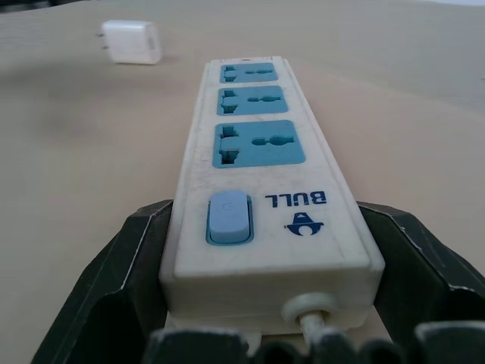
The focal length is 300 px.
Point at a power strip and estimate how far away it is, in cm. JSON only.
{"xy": [270, 246], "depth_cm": 7.4}
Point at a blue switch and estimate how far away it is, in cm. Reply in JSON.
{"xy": [229, 219], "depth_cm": 7.7}
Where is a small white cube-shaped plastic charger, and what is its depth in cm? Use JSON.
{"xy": [140, 34], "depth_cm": 25.6}
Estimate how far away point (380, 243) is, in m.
0.074
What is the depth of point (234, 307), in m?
0.073
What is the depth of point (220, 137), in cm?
11.7
